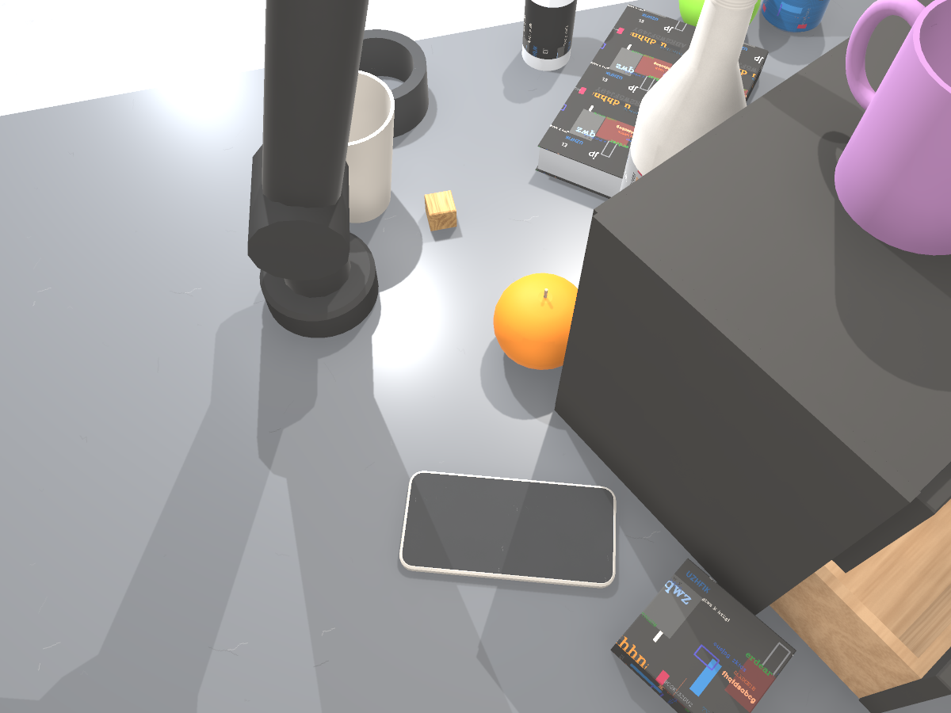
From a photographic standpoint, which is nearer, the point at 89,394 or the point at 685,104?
the point at 685,104

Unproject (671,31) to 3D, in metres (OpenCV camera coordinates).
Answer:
(0.198, -0.329, 0.843)

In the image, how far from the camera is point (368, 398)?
67.7cm

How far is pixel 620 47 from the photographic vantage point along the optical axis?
0.83 metres

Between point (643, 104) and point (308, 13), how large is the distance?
24.3cm

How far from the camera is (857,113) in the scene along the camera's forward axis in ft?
1.63

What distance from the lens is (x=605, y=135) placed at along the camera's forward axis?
0.77 metres

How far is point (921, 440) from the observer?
39.3 centimetres

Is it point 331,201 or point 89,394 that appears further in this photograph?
point 89,394

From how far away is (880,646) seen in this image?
0.50 metres

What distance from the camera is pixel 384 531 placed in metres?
0.62

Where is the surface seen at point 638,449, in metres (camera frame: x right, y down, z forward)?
(0.114, 0.065, 0.584)

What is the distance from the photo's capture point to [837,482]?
41.4cm

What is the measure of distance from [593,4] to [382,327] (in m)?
1.92

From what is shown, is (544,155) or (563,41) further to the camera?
(563,41)

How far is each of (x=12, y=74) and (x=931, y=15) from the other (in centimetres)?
235.7

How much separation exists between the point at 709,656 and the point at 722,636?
0.054 feet
